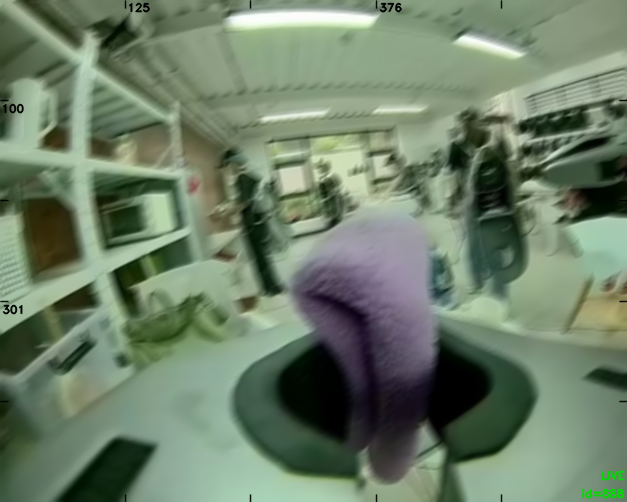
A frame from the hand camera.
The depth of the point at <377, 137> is 4.64 m.
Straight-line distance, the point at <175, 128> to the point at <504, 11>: 3.50 m.
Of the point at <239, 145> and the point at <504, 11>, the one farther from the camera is the point at <239, 145>.
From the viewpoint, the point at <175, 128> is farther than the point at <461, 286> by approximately 0.39 m.
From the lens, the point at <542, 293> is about 1.25 m away.
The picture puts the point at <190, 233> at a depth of 1.74 m.
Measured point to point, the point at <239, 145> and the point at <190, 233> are 4.08 m apart.
